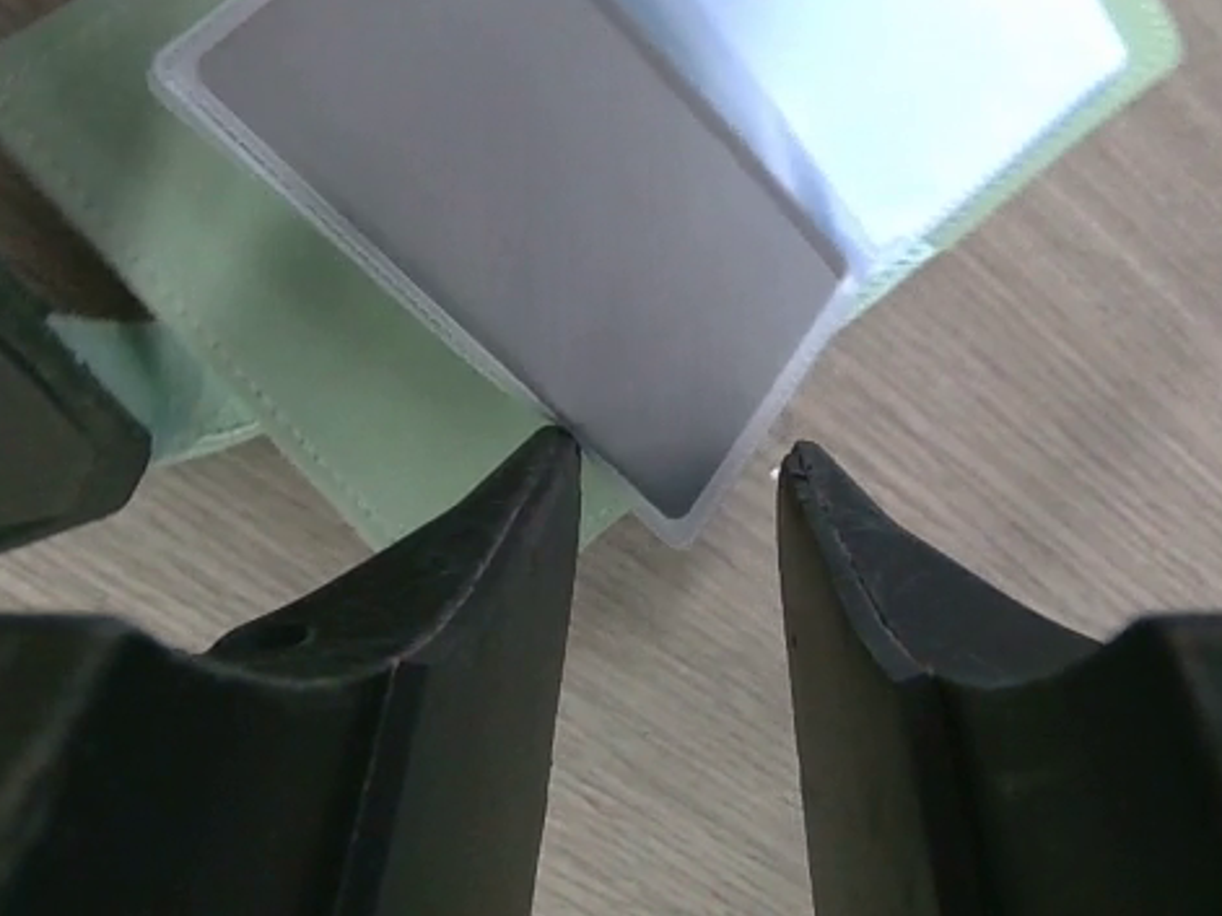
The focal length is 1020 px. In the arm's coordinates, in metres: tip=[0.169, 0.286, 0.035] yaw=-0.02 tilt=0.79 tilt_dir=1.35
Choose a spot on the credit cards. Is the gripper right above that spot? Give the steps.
Credit cards: at (522, 224)
Going straight down, the gripper lands at: (664, 449)
Gap right in the image ~ -0.021 m
Gap up in the image ~ 0.034 m
Image right, in the arm's axes = (cos(yaw), sin(yaw)) = (cos(-0.02), sin(-0.02)) = (1.000, -0.020)
Image up, in the arm's axes = (-sin(yaw), cos(yaw)) = (0.020, 1.000)
Move = gap right * image right + gap up * image up = -0.021 * (1.000, -0.020) + 0.034 * (0.020, 1.000) = (-0.020, 0.034) m
Target = tip + move = (0.169, 0.286) + (-0.020, 0.034) = (0.149, 0.320) m
Length of the move = sqrt((-0.020)**2 + 0.034**2) = 0.039 m
Lined up (within 0.02 m)? 0.039 >= 0.02, so no
